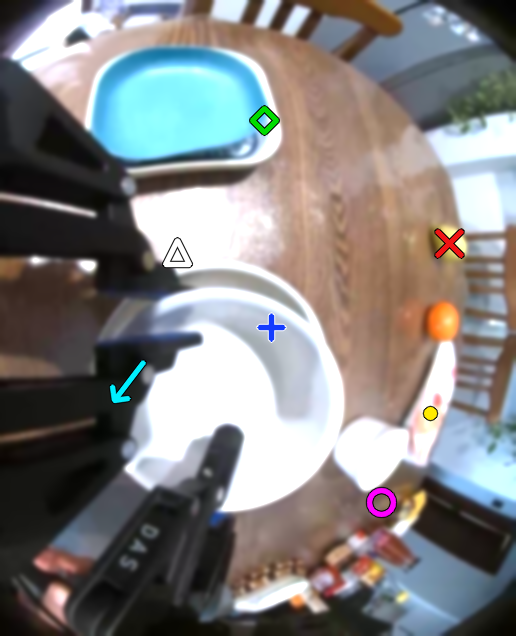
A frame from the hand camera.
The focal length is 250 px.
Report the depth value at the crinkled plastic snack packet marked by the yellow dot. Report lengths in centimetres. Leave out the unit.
28.8
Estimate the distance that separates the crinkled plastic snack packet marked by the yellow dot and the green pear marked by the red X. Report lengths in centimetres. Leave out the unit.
26.5
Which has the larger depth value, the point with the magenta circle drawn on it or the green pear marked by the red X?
point with the magenta circle drawn on it
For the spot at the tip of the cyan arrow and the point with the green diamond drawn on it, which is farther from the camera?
point with the green diamond drawn on it
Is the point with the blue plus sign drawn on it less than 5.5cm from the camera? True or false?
false
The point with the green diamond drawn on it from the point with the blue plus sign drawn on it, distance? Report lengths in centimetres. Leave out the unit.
14.7
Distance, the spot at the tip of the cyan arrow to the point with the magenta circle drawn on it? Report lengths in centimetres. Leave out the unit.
59.3
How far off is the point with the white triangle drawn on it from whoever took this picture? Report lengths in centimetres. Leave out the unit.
16.1
